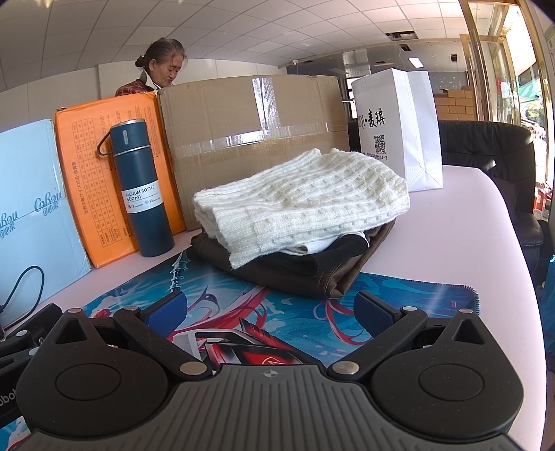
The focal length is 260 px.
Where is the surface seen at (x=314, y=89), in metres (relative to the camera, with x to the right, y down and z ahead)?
(0.104, -0.322, 0.523)

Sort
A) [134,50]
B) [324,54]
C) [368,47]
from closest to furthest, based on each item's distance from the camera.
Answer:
[134,50]
[368,47]
[324,54]

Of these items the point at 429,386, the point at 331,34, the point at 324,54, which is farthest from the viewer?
the point at 324,54

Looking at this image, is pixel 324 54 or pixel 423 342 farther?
pixel 324 54

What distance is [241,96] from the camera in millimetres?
456

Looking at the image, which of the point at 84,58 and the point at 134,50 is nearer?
the point at 84,58

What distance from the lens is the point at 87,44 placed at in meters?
1.999

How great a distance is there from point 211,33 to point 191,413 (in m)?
4.249

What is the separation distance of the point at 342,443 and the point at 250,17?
3983 millimetres

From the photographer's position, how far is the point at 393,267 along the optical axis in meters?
0.257

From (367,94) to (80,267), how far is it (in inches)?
27.26

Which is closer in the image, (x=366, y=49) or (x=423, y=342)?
(x=423, y=342)

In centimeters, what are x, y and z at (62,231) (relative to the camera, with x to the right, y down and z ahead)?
(-33.7, 0.1, 32.5)

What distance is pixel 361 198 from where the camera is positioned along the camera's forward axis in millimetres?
287

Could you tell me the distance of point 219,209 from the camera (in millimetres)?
237

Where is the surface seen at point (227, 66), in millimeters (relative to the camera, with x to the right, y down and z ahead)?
(-820, -3208, 4280)

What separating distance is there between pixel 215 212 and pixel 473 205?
1.459 ft

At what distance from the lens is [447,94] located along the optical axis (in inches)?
107.91

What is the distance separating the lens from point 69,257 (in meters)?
0.337

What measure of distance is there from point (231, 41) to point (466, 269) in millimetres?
4555

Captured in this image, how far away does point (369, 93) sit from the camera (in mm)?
507

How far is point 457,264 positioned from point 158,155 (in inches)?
18.99

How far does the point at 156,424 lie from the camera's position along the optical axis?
0.037 m
